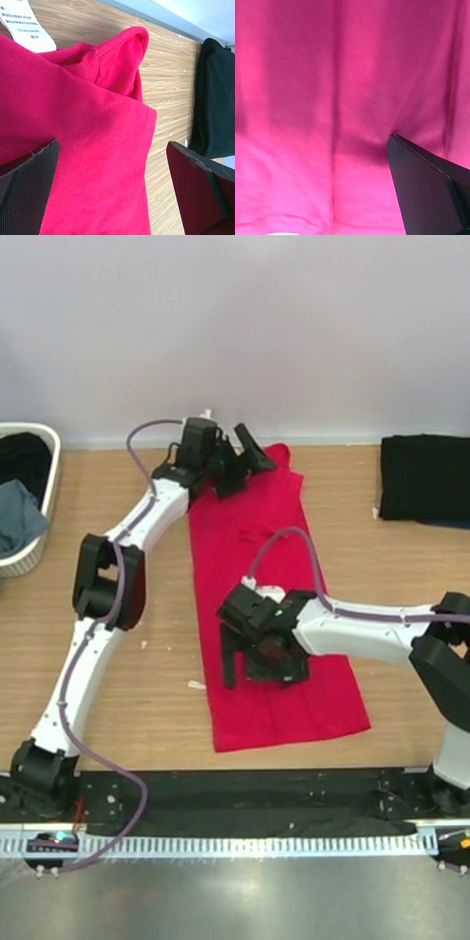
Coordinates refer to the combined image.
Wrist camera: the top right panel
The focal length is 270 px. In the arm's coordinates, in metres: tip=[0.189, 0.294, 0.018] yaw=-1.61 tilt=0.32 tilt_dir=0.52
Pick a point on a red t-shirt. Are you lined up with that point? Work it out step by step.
Red t-shirt: at (319, 67)
Spot straight below the gripper: (308, 139)
Gap right in the picture ≈ 0.004 m
Gap up in the picture ≈ 0.043 m
Picture right, in the arm's axes = (cos(yaw), sin(yaw)) = (cos(-1.61), sin(-1.61)) = (-0.039, -0.999)
Picture up, in the arm's axes = (-sin(yaw), cos(yaw)) = (0.999, -0.039)
Move = gap right × picture right + gap up × picture up = 0.004 × (-0.039, -0.999) + 0.043 × (0.999, -0.039) = (0.043, -0.006) m
Goal = tip + move = (0.189, 0.294) + (0.043, -0.006) = (0.232, 0.288) m
Distance to move = √(0.043² + (-0.006)²) = 0.043 m
Lined up (within 0.02 m)? 0.043 ≥ 0.02, so no
